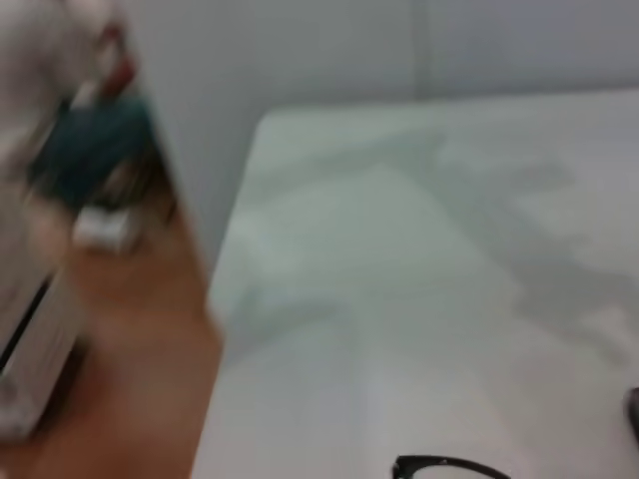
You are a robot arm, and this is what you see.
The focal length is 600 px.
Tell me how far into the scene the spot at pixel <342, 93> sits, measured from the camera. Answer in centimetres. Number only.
88.6
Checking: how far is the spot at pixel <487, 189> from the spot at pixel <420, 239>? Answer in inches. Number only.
4.6
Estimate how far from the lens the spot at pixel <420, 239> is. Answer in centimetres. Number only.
61.8
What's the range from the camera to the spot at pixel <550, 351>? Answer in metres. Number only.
0.493
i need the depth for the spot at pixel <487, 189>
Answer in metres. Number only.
0.678
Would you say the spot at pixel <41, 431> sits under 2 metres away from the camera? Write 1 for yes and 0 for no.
1
